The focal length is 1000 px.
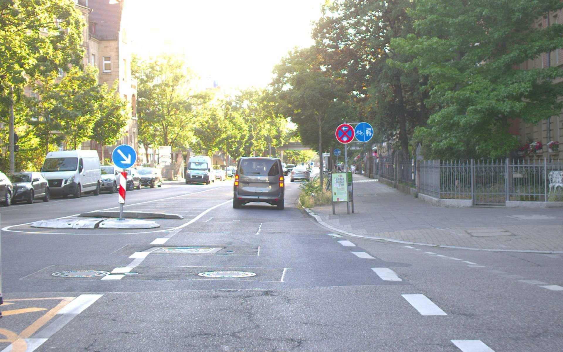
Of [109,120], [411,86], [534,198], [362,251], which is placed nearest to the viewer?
[362,251]

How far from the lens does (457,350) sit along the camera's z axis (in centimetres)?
814

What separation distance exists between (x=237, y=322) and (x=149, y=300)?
195 centimetres

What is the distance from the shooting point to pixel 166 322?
9.59m

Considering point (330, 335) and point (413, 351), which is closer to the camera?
point (413, 351)

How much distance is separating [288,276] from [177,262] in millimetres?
2616

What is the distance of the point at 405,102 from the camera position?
48166mm

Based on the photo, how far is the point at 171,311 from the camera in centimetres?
1036

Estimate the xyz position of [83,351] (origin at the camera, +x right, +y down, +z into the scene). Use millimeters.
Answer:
(-1589, 1441, 8135)

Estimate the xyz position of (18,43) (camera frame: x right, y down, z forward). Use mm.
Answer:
(-9169, -4502, 35226)

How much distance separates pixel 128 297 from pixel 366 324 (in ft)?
10.6

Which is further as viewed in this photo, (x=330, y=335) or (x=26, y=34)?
(x=26, y=34)

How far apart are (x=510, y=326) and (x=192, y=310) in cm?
323

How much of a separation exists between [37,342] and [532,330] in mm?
4398

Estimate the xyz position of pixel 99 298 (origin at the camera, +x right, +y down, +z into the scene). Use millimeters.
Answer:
(-2036, 1418, 11367)

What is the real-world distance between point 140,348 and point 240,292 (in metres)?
3.78

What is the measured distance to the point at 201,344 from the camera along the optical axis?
27.8ft

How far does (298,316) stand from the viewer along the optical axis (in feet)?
33.1

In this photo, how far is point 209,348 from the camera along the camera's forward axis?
8.30 m

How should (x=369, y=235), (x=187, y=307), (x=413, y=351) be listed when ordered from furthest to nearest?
(x=369, y=235), (x=187, y=307), (x=413, y=351)

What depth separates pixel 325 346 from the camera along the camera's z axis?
8.40 m

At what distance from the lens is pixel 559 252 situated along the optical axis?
17.5 meters

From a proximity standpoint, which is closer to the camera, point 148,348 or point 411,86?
point 148,348
